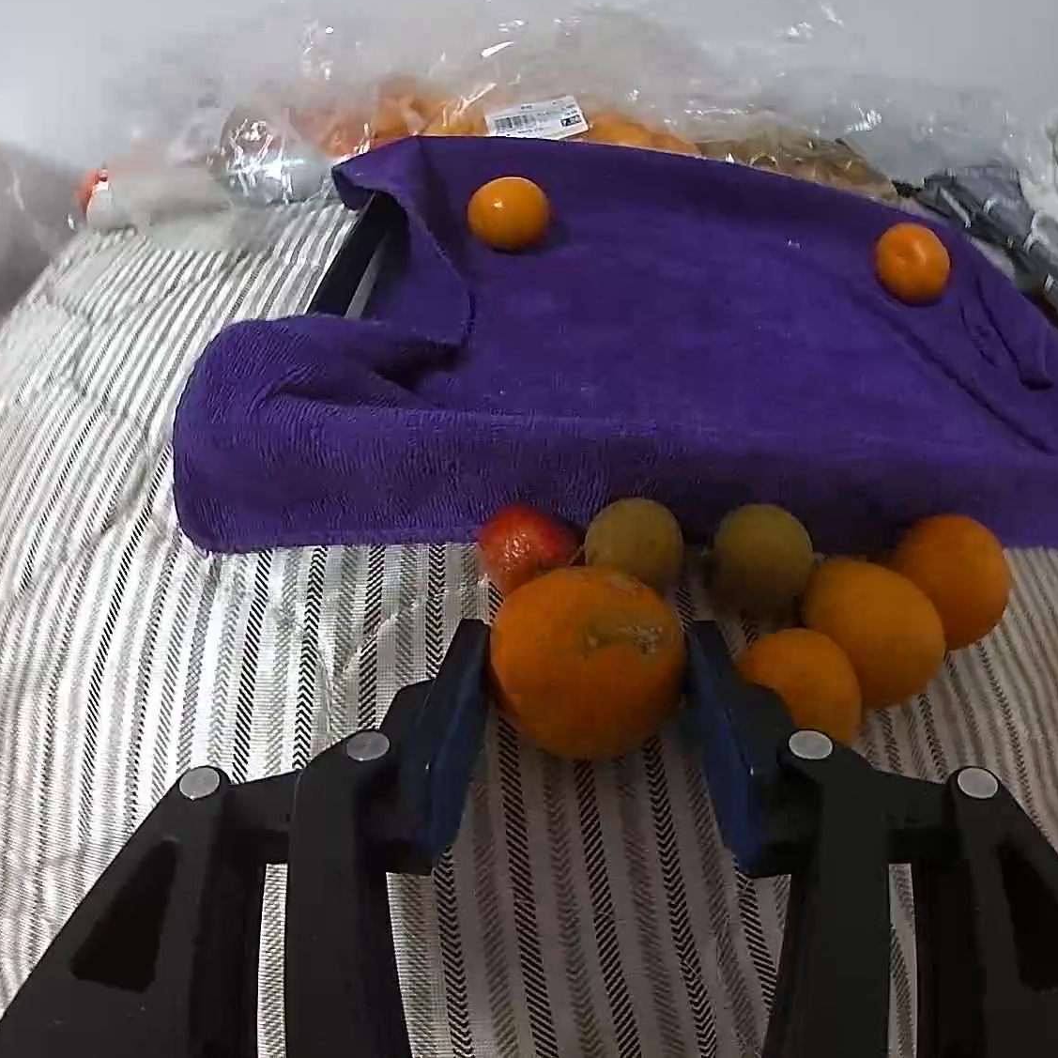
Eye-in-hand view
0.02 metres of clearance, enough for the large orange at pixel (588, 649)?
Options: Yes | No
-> No
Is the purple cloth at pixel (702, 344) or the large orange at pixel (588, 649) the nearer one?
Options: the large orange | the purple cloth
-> the large orange
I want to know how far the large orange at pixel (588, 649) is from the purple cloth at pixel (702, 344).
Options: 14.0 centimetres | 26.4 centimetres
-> 14.0 centimetres
